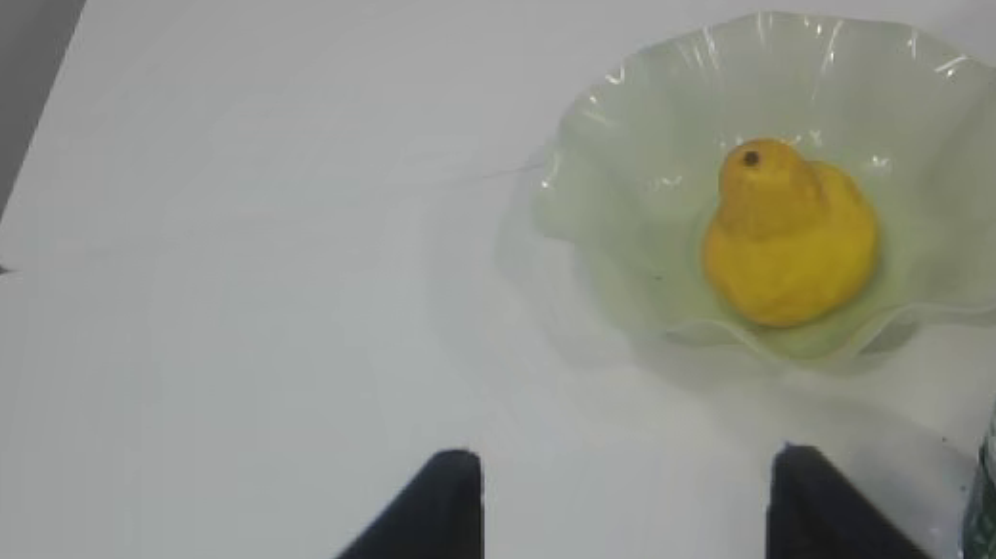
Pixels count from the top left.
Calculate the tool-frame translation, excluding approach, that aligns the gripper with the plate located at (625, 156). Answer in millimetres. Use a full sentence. The gripper should go 4 millimetres to the right and 42 millimetres down.
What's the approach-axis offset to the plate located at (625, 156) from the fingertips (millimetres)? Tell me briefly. 353 millimetres more.
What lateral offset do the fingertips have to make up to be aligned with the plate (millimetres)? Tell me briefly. That's 4 millimetres to the right.
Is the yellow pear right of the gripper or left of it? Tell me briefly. I'm going with right.
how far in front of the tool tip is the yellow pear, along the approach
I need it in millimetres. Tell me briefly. Still 254 millimetres.
